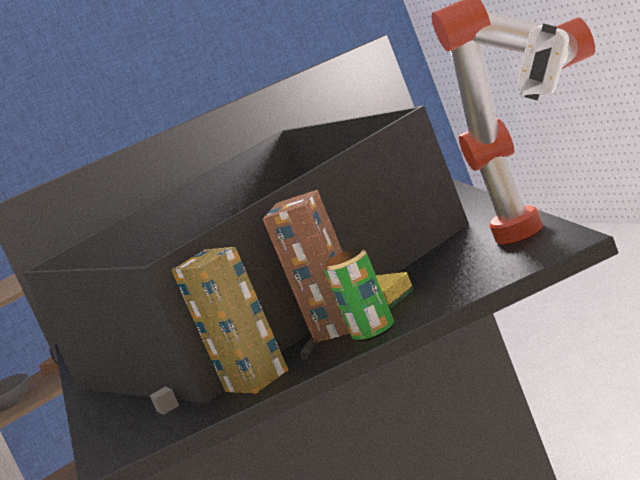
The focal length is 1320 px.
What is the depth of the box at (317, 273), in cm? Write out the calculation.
True size ≈ 21.5 cm
Endpoints: (288, 200), (343, 334)
Size in pixels = √((343 − 288)² + (334 − 200)²) = 145 px
Distance from the camera = focal length × true size ÷ size in pixels = 1320 × 21.5 ÷ 145 = 195.7 cm
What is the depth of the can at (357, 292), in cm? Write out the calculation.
True size ≈ 13.2 cm
Endpoints: (341, 252), (376, 337)
Size in pixels = √((376 − 341)² + (337 − 252)²) = 92 px
Distance from the camera = focal length × true size ÷ size in pixels = 1320 × 13.2 ÷ 92 = 189.4 cm
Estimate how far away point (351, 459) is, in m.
2.768
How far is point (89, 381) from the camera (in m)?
2.188
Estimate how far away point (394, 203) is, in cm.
215.4
